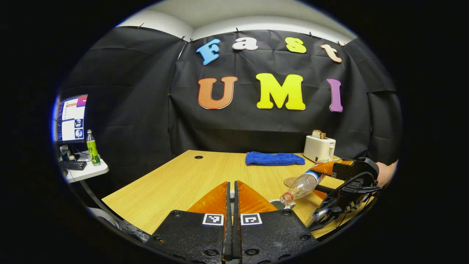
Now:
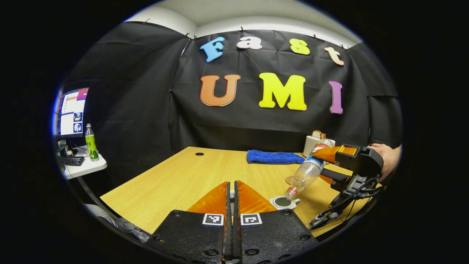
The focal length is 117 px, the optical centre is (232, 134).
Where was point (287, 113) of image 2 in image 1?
[286, 113]
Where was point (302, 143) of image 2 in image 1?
[302, 143]
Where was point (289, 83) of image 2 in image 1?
[287, 82]
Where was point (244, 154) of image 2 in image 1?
[243, 156]
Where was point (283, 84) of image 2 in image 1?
[281, 84]
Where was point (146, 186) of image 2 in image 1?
[145, 189]
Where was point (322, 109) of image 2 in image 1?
[321, 108]
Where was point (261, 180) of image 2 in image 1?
[259, 183]
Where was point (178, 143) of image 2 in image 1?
[178, 146]
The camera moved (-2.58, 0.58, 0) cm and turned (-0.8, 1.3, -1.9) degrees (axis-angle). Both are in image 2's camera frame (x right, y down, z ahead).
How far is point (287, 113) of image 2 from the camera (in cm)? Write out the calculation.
In image 1: (286, 113)
Lens distortion: too large to triangulate
Depth ≈ 71.0 cm
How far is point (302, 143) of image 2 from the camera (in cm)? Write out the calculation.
In image 1: (302, 143)
Lens distortion: too large to triangulate
Depth ≈ 71.0 cm
